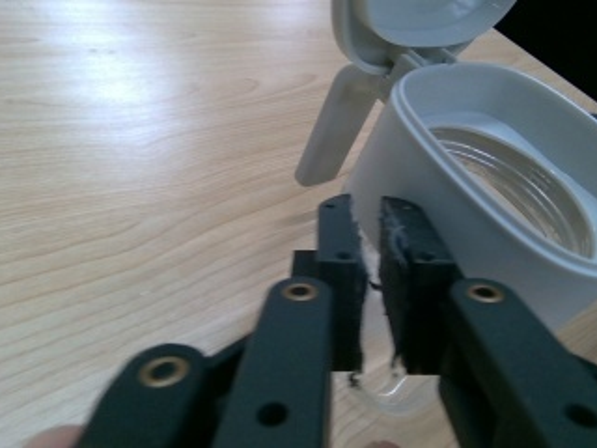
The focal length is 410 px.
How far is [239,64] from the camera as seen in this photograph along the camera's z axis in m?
0.288

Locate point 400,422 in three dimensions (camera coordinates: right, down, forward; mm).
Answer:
(39, 76, 151)

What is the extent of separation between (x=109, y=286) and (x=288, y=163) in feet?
0.374

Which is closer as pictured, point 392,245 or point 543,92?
point 392,245

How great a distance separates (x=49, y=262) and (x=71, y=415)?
60 millimetres

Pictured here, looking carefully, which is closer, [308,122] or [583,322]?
[583,322]

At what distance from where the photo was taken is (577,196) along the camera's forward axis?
0.403ft

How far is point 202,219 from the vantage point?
19.2 cm

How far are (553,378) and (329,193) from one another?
0.180 meters

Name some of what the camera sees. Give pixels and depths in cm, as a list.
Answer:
- container [454, 224]: 8.9 cm

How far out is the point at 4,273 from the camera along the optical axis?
0.508ft

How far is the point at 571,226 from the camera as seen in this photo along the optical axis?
0.120 m

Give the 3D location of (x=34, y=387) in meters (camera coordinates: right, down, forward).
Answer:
(-0.083, 0.052, 0.133)

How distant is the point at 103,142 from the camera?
208 millimetres

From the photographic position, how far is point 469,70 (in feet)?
0.437

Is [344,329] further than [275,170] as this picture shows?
No

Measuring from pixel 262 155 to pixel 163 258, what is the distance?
0.282ft

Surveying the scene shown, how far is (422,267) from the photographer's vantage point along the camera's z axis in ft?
0.246
